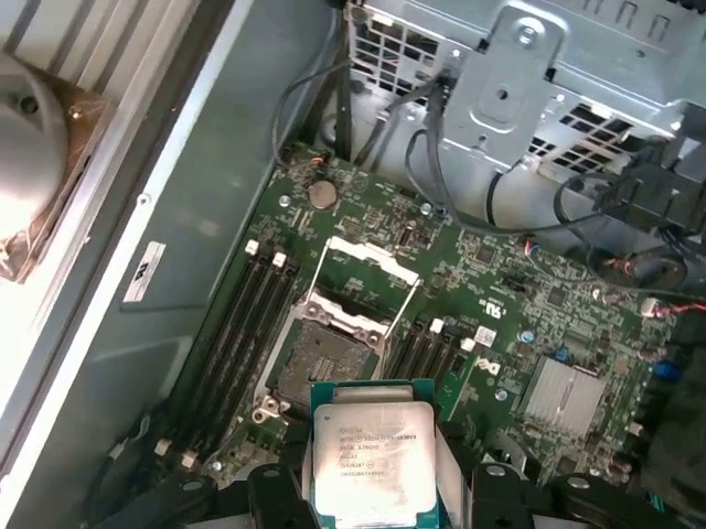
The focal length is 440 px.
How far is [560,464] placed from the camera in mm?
301

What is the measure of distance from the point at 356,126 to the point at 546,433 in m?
0.262

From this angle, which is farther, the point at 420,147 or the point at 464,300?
the point at 420,147

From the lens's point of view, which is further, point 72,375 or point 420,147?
point 420,147

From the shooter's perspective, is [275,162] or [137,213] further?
[275,162]

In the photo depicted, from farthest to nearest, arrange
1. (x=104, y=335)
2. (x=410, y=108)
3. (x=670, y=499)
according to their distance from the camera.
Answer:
(x=410, y=108)
(x=670, y=499)
(x=104, y=335)

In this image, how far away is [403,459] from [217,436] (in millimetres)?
194

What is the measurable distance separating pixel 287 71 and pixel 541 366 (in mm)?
254

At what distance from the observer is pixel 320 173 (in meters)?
0.315

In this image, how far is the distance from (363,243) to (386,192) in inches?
1.57

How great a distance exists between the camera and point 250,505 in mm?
100

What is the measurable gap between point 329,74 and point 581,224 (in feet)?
0.697

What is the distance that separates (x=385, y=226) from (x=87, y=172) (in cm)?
23.7

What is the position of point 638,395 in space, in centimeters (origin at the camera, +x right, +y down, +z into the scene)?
(20.1, 8.8, 30.3)

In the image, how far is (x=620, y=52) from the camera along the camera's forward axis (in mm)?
234

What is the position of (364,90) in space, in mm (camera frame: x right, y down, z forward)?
(11, -137, 334)

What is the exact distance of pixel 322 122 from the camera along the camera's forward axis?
0.333 meters

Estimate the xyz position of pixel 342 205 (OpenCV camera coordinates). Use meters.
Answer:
(-0.006, -0.046, 0.314)

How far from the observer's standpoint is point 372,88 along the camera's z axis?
32.9 cm

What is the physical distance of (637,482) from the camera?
11.28 inches

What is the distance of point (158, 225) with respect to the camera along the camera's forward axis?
19.6 cm

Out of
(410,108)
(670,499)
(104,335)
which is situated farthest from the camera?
(410,108)

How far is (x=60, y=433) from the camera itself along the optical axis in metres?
0.197
